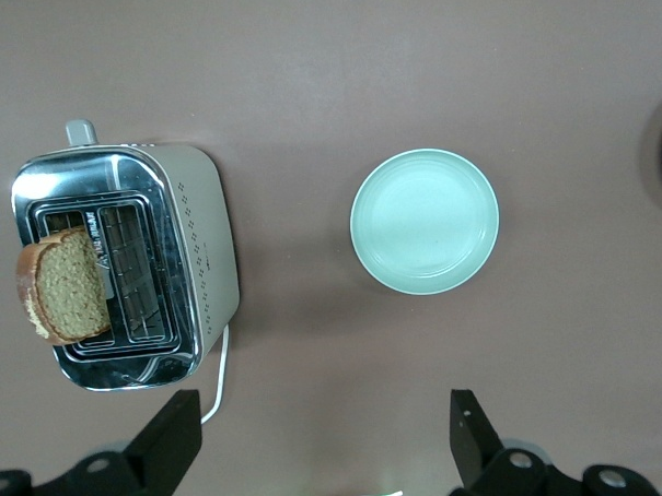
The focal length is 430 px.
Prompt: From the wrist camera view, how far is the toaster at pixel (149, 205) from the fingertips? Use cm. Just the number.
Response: 31.4

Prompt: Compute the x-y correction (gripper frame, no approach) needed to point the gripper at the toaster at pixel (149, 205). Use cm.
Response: 18.4 to the left, 7.2 up

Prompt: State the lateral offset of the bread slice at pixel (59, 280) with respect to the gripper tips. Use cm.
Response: 26.1 to the left

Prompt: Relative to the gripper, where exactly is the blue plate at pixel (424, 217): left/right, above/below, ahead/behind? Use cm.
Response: 10.6 to the right, 5.3 up, 42.6 forward

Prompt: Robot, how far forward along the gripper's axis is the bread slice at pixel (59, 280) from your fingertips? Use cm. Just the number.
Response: 22.4

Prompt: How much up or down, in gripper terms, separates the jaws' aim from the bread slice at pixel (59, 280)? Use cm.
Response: 0.4 up

